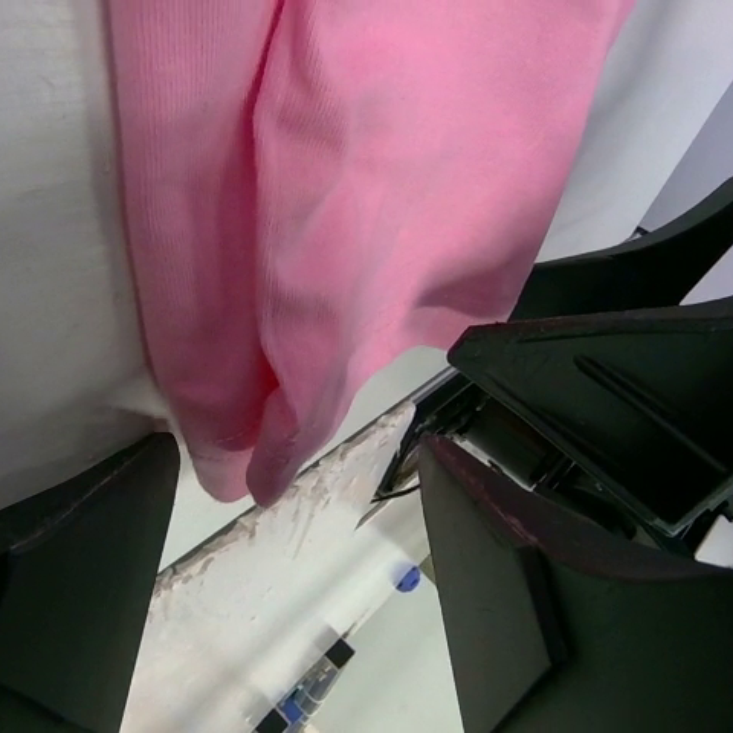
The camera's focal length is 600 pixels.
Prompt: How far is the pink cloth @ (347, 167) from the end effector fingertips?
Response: My estimate: 6.9 cm.

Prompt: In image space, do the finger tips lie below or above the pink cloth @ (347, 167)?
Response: The finger tips appear below the pink cloth @ (347, 167) in the image.

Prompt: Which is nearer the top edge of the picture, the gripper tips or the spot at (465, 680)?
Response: The gripper tips are nearer the top of the picture than the spot at (465, 680).

